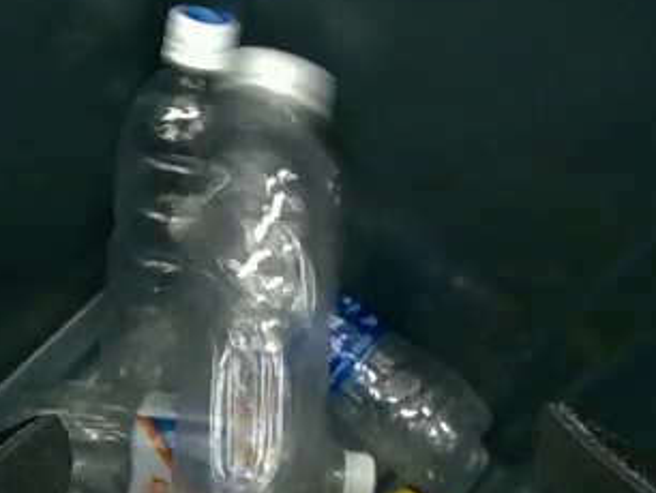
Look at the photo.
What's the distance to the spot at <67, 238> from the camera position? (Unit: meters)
0.469
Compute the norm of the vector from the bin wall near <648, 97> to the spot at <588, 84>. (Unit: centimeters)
2.2
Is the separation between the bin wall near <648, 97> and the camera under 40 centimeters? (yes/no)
yes
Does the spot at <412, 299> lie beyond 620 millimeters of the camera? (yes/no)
no
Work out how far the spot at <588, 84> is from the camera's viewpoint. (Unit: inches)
12.3
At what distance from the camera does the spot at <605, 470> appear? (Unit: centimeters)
10.8
